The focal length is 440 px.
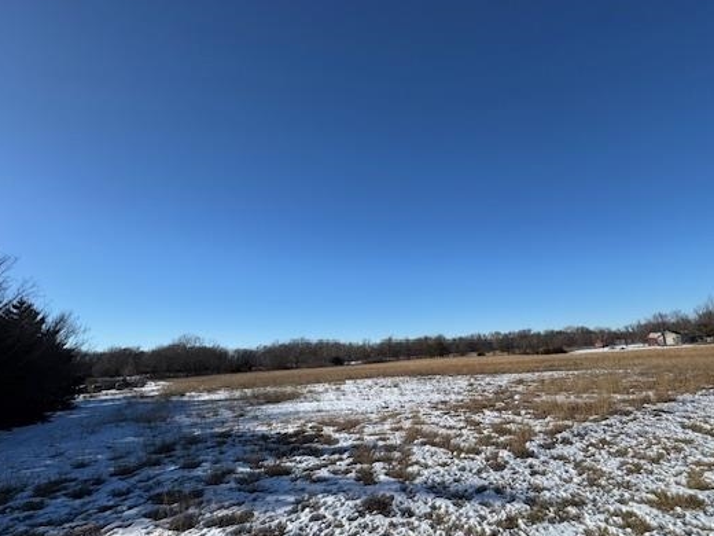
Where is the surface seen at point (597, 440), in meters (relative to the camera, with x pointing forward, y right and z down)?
(11.07, 6.29, 4.52)

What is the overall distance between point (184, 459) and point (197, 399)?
2066 cm

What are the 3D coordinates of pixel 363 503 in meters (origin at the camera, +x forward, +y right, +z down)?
(7.30, 0.11, 4.04)

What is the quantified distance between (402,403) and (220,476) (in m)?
12.4

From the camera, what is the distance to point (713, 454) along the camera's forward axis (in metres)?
9.26

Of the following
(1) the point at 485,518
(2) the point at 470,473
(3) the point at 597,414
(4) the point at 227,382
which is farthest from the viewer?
(4) the point at 227,382

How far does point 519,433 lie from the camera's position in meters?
11.9

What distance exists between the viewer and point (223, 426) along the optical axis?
1651 centimetres

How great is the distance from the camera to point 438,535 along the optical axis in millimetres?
6022

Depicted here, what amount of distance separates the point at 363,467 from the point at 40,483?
286 inches

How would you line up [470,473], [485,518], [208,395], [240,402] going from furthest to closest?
[208,395], [240,402], [470,473], [485,518]

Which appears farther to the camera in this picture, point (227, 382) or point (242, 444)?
point (227, 382)

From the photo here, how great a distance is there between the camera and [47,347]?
91.8ft

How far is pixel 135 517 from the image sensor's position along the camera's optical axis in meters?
7.17

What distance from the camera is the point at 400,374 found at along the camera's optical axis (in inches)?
1759

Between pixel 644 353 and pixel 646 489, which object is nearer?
pixel 646 489

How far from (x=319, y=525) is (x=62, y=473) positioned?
25.4 feet

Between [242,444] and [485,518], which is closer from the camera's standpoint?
[485,518]

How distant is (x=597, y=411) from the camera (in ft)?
48.4

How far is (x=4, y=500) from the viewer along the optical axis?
28.3ft

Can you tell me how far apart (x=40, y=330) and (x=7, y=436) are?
1169cm

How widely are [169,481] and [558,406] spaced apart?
13.7m

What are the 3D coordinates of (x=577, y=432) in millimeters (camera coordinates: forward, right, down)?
(12045, 6250, 4682)
